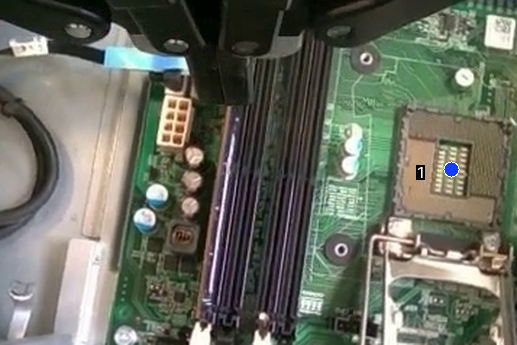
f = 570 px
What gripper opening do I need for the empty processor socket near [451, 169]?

~4.0 centimetres

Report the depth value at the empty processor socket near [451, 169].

~21.7 centimetres

